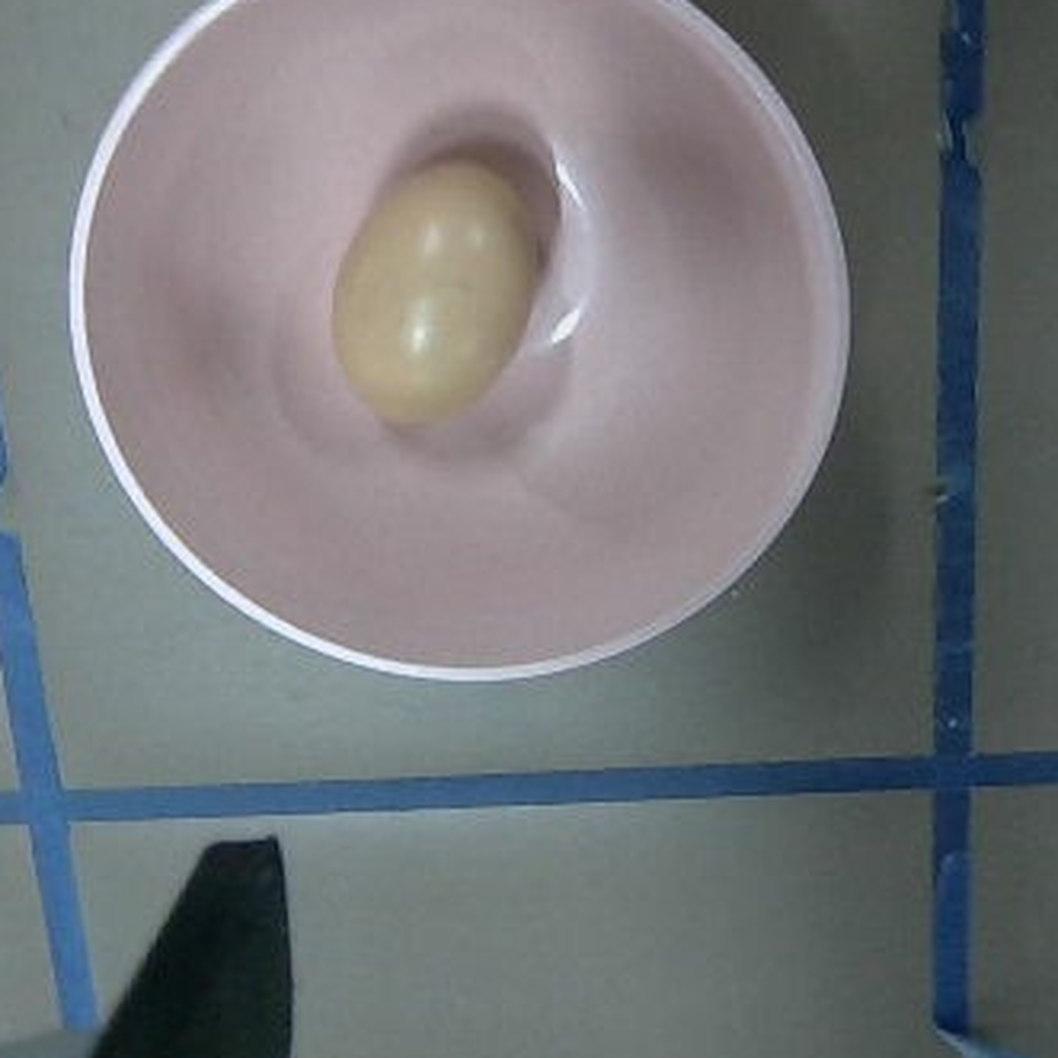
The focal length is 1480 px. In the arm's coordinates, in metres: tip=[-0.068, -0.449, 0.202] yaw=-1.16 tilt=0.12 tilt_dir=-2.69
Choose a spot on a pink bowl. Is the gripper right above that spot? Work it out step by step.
Pink bowl: at (535, 532)
Where the gripper would land: (668, 413)
Error right in the image ≈ -0.030 m
Error up in the image ≈ -0.026 m
Image right, in the arm's axes = (cos(yaw), sin(yaw)) = (cos(-1.16), sin(-1.16)) = (0.399, -0.917)
Image up, in the arm's axes = (-sin(yaw), cos(yaw)) = (0.917, 0.399)
Move = error right × image right + error up × image up = -0.030 × (0.399, -0.917) + (-0.026) × (0.917, 0.399) = (-0.036, 0.017) m
Target = tip + move = (-0.068, -0.449) + (-0.036, 0.017) = (-0.104, -0.432) m
Length of the move = √((-0.036)² + 0.017²) = 0.040 m
Lined up (within 0.02 m)? 0.040 ≥ 0.02, so no
